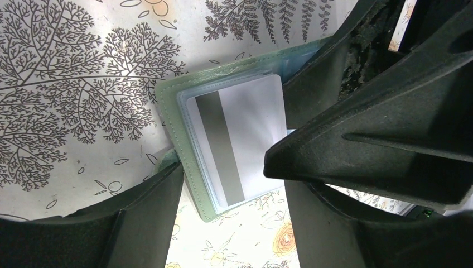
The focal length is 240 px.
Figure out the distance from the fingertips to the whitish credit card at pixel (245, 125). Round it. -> approx. 1 inch
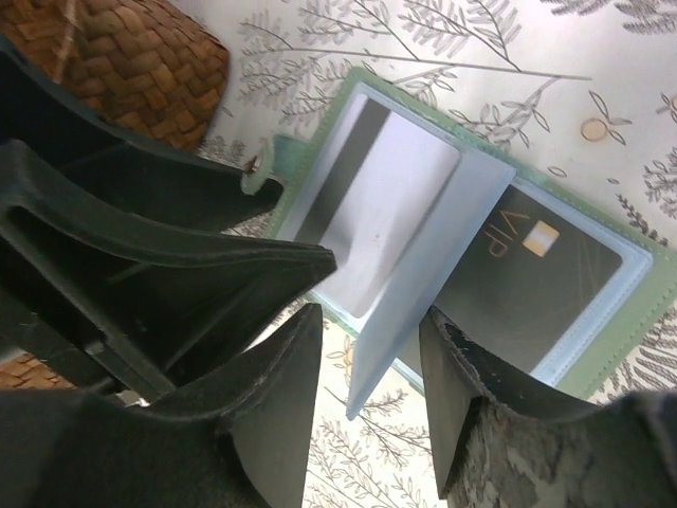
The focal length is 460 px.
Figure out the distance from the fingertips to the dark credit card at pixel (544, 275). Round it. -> approx. 3 inches
